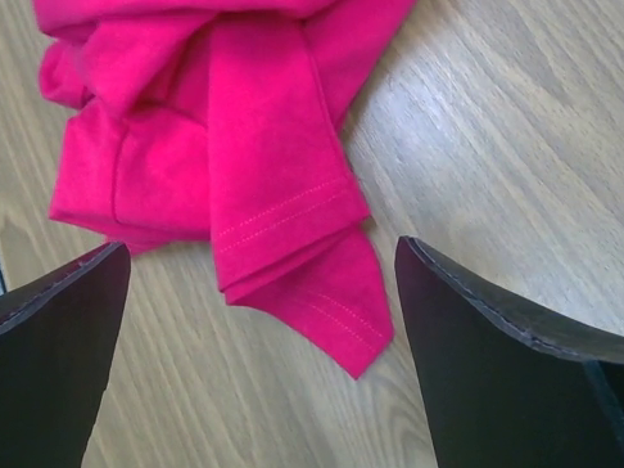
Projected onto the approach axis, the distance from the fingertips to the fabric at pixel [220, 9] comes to 10.8 cm.
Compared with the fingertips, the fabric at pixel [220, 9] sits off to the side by 1.8 cm to the left.
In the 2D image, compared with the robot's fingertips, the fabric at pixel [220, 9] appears higher.
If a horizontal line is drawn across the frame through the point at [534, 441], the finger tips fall above it.
